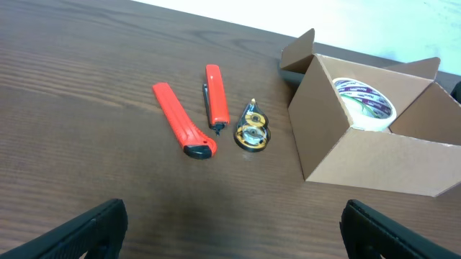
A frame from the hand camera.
Q: Is it false that the white tape roll at <370, 107> sits left of the photo's centre? Return JSON.
A: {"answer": "yes"}
Q: Which direction would be a mistaken instruction for sliding from the white tape roll at <370, 107> over to the red utility knife at <199, 147> in this image, left or right? Return JSON.
A: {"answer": "right"}
